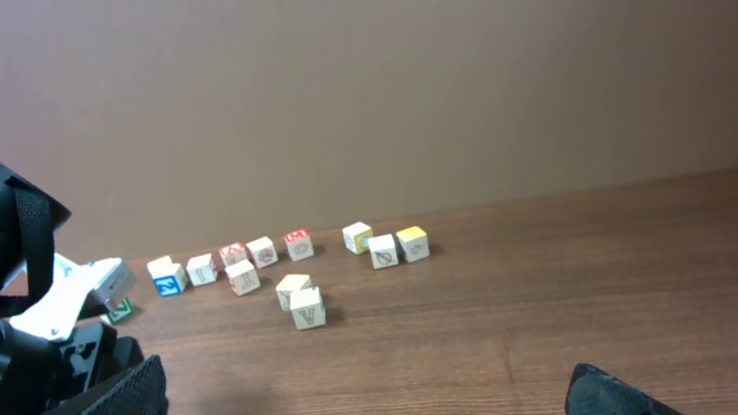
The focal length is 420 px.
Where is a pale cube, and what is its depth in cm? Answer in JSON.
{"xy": [243, 276], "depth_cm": 51.0}
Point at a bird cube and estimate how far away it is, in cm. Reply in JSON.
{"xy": [306, 300], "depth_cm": 42.5}
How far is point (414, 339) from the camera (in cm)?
38.5
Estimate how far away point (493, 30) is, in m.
0.519
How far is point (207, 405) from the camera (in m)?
0.357
